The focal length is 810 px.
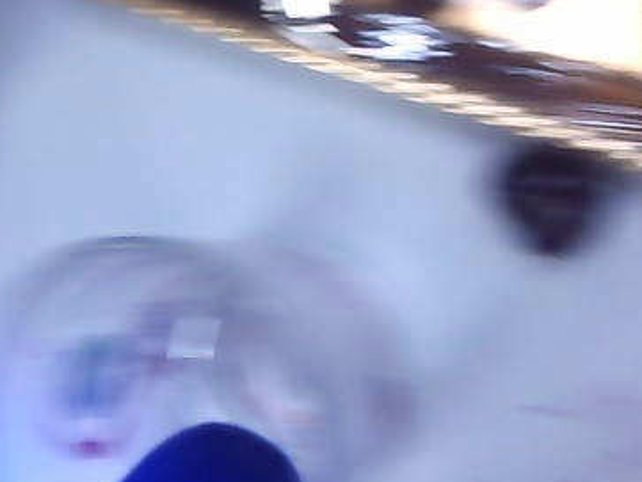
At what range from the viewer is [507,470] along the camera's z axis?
227 mm

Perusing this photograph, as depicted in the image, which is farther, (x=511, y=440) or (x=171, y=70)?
(x=171, y=70)

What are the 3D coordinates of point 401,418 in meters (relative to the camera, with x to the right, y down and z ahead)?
(0.023, 0.050, 0.236)

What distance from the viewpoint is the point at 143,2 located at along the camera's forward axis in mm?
231

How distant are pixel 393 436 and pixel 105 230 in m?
0.112

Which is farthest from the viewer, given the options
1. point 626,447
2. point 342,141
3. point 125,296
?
point 125,296

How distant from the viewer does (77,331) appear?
26.8 cm

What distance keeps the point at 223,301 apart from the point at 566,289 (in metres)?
0.101

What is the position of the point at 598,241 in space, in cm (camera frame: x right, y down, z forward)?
(7.3, 0.0, 21.9)

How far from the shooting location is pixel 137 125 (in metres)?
0.259

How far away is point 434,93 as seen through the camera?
20.9cm

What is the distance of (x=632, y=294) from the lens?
217 millimetres

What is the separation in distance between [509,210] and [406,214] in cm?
2.9

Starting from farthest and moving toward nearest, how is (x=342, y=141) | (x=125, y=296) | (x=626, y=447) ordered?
1. (x=125, y=296)
2. (x=342, y=141)
3. (x=626, y=447)

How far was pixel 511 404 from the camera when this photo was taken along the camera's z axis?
8.91 inches

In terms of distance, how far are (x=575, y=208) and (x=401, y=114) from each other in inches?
2.17

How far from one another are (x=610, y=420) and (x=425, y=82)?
100mm

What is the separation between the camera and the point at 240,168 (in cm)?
24.9

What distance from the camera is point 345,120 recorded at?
23.9 cm

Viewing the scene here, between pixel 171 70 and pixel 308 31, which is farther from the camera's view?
pixel 171 70

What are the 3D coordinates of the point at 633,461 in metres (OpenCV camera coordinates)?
(0.080, 0.056, 0.217)

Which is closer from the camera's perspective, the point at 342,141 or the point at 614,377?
the point at 614,377

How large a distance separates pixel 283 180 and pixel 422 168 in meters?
0.042
